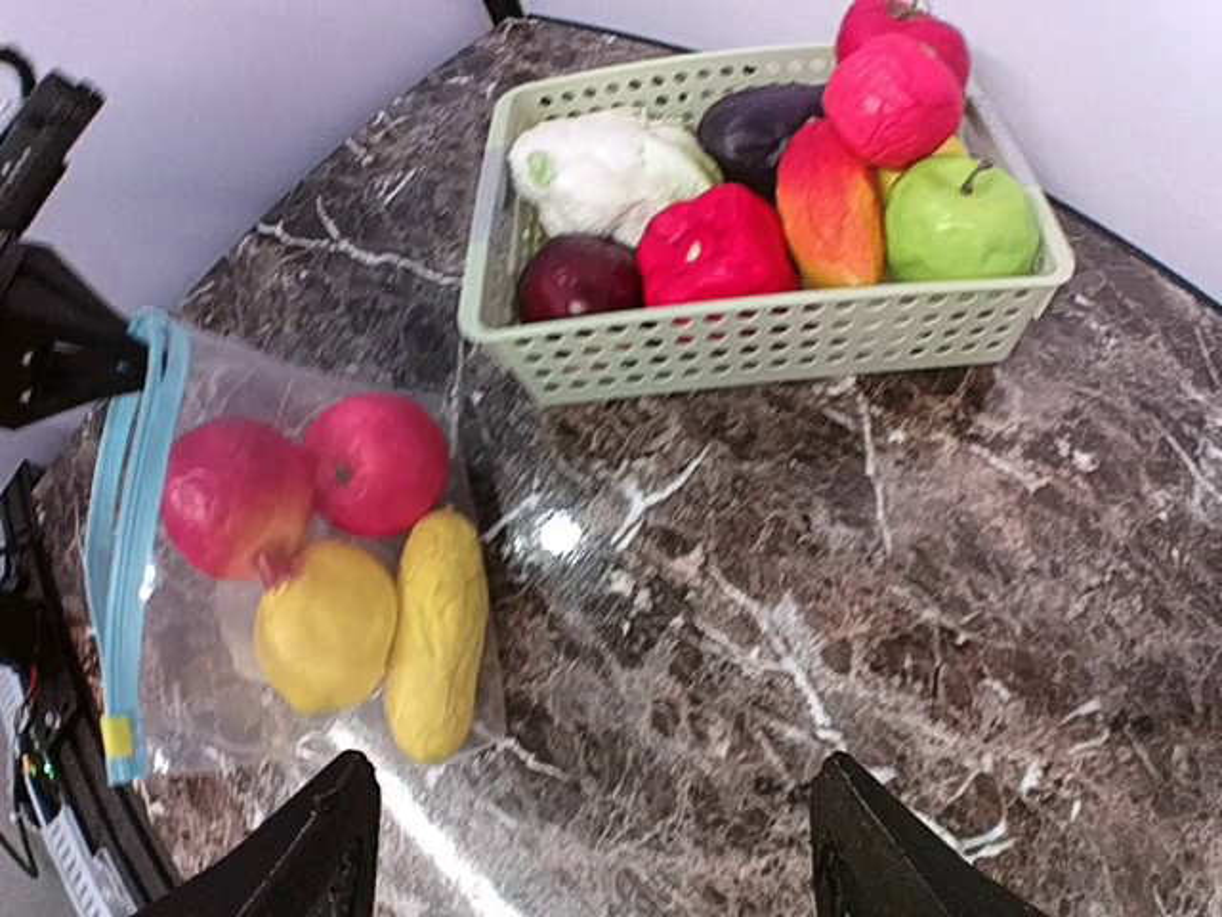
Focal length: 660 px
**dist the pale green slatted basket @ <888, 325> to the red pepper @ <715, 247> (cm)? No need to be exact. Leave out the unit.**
9

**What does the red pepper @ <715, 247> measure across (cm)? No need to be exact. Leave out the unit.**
7

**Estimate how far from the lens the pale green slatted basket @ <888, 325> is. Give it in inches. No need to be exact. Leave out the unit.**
11

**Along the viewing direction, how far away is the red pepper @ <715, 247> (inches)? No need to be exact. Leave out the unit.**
11

